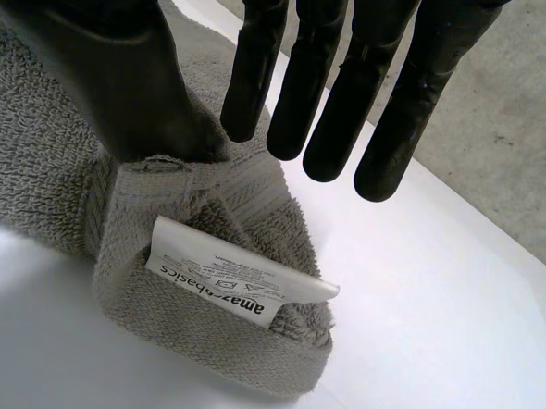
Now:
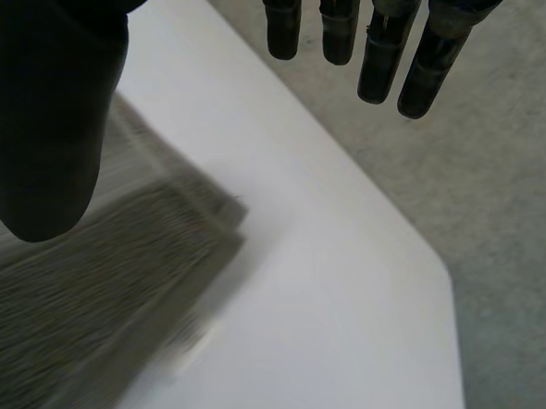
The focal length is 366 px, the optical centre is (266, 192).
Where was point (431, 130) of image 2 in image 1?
[526, 144]
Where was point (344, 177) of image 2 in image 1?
[447, 200]
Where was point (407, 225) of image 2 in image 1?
[513, 242]
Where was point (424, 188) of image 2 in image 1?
[525, 202]
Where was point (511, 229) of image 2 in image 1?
out of view
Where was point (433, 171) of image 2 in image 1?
[533, 184]
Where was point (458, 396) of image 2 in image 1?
out of view
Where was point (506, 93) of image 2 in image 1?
out of view
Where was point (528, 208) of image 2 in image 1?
out of view
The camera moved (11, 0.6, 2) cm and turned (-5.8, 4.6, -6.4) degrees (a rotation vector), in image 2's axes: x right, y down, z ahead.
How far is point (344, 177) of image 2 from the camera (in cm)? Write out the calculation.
In image 1: (447, 200)
Lens distortion: small
Corrected for the turn = (447, 200) rotated by (5.8, -4.6, 6.4) degrees = (412, 181)
Parallax in x = 412 − 344 = 68 px
Pixels from centre = 412 − 266 = 146 px
Depth = (focal length × move right − pixels from centre × move ahead) ÷ parallax = (366 × 11 − 146 × 2) ÷ 68 = (4026 − 292) ÷ 68 = 3734 ÷ 68 = 54.9 cm
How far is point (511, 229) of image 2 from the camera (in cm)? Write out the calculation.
In image 1: out of view, so can't triangulate
Estimated depth ≈ 56.5 cm
